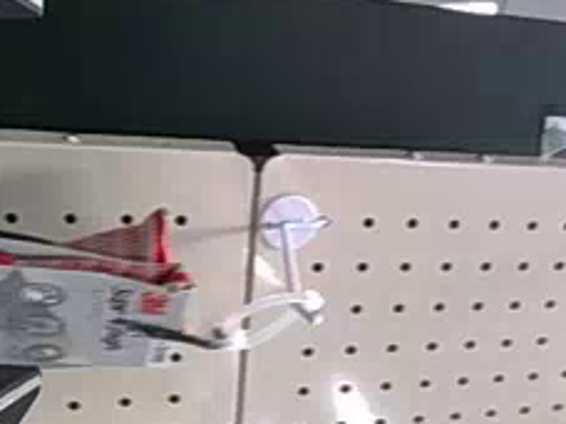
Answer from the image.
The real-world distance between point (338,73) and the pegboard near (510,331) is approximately 217 millimeters.
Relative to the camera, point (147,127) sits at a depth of 316 millimeters.
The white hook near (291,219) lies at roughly 313 millimeters from the camera.
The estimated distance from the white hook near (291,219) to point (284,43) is 105 millimeters.
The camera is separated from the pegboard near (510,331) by 379 millimeters.
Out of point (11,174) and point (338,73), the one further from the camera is point (338,73).
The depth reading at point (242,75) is 318 millimeters.
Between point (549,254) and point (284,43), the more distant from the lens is point (549,254).
